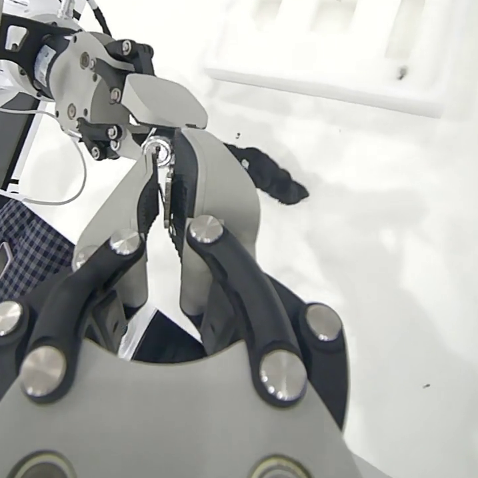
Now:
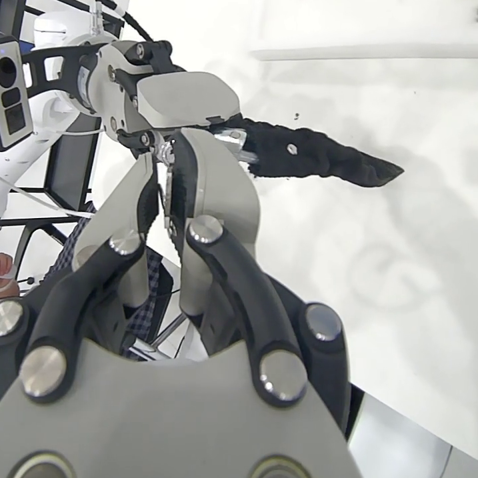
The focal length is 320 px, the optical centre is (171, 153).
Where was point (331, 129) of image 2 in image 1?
[270, 151]
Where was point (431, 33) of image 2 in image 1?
[360, 81]
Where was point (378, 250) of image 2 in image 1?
[293, 264]
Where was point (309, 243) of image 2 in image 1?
hidden
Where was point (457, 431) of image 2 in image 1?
[344, 431]
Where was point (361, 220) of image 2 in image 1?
[281, 236]
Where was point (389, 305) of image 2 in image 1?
hidden
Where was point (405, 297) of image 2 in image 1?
hidden
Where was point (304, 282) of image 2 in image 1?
hidden
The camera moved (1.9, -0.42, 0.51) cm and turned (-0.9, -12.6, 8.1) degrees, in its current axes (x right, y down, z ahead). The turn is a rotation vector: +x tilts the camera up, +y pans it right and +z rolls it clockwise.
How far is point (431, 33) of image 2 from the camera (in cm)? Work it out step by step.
In image 1: (360, 81)
Lens distortion: too large to triangulate
Estimated depth ≈ 30.2 cm
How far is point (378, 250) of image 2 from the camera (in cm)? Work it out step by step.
In image 1: (293, 264)
Lens distortion: too large to triangulate
Estimated depth ≈ 34.9 cm
